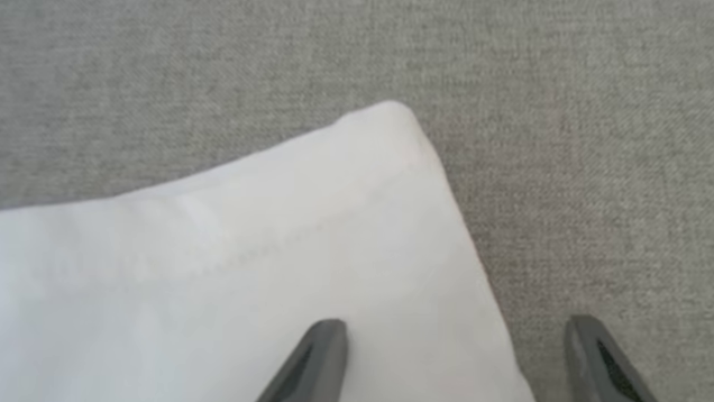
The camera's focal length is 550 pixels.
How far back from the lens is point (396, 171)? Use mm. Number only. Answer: 117
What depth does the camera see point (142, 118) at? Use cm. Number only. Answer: 13.9
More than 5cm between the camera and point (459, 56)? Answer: Yes
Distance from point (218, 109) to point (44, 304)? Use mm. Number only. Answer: 54
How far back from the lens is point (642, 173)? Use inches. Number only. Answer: 4.1
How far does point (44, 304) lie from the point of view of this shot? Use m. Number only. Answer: 0.124
